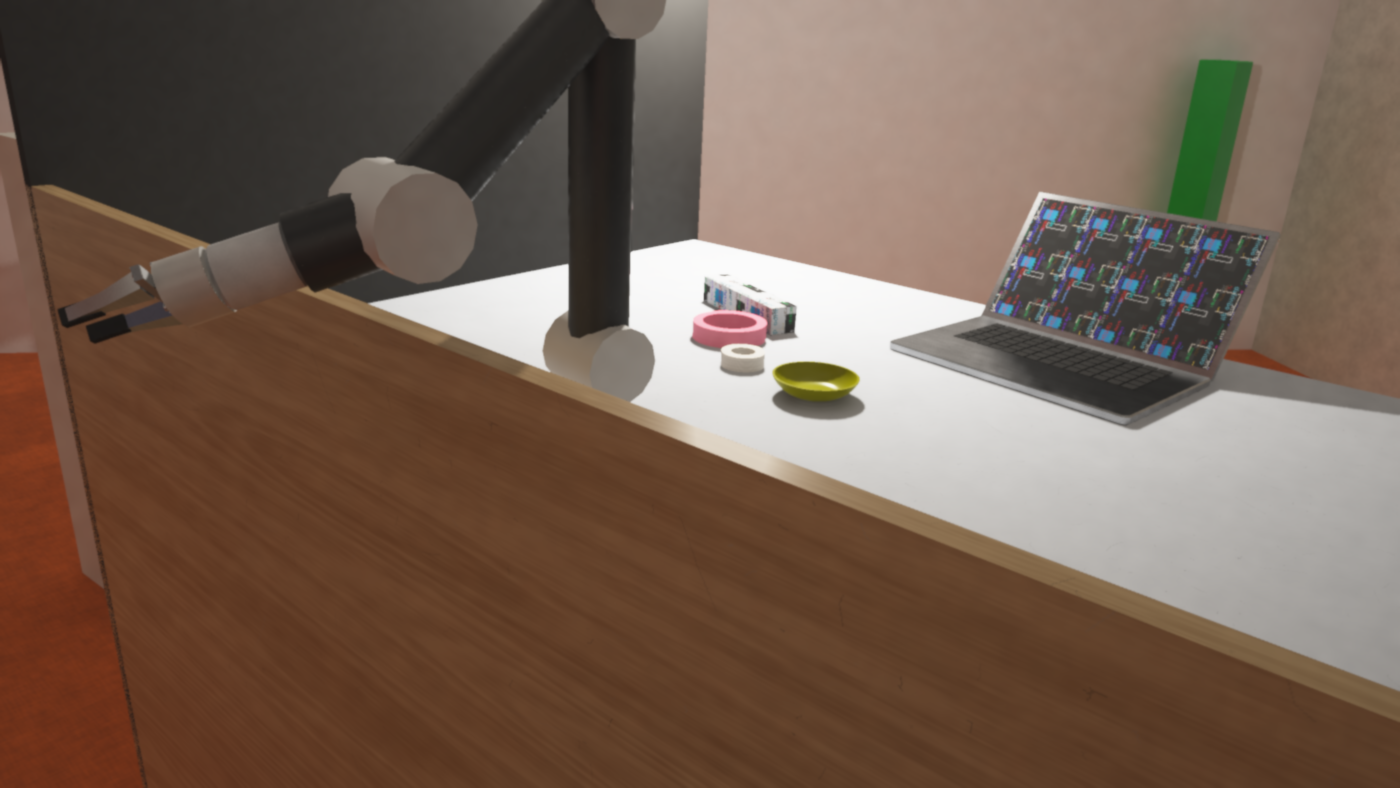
distance from camera to the laptop seen at (1107, 308): 4.6 feet.
estimated depth of the bowl seen at (815, 380): 4.0 feet.
distance camera to the point at (502, 188): 5.2 feet.
point-to-point distance the laptop seen at (1107, 308)–the bowl seen at (815, 380): 1.6 feet.
farther item, the point at (750, 338) vs the point at (778, 286): The point at (778, 286).
viewer distance to the point at (602, 172): 2.7 feet.
camera-to-point at (1132, 251) distance: 4.6 feet.
farther target (the point at (1075, 400), the point at (935, 503)): The point at (1075, 400).
